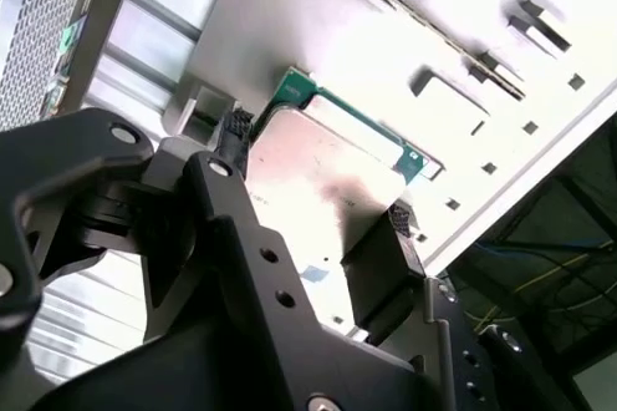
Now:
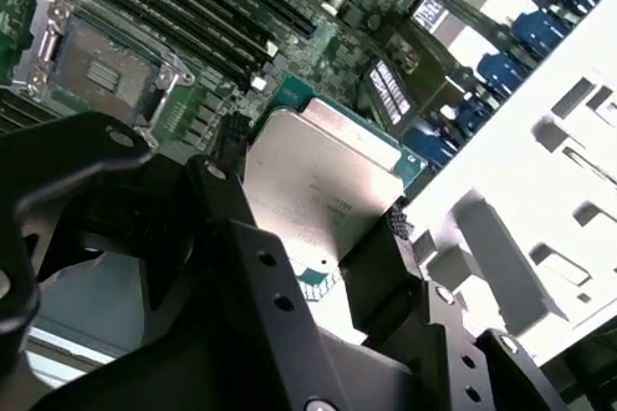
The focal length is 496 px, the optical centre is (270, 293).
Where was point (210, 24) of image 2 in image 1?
out of view
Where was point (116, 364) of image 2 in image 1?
on the gripper
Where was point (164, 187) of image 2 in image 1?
on the gripper
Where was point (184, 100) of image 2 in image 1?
out of view
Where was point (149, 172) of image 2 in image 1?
on the gripper
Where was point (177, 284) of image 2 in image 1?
on the gripper
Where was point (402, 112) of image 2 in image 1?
out of view
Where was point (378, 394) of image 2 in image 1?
on the gripper
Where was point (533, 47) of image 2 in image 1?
out of view
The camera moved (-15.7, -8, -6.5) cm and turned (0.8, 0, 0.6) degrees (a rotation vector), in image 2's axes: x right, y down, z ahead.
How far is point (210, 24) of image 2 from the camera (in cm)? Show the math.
In image 1: out of view, so can't triangulate
Estimated depth ≈ 30.5 cm
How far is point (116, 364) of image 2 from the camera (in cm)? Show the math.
In image 1: it moves with the camera, so can't triangulate
Estimated depth ≈ 7.1 cm
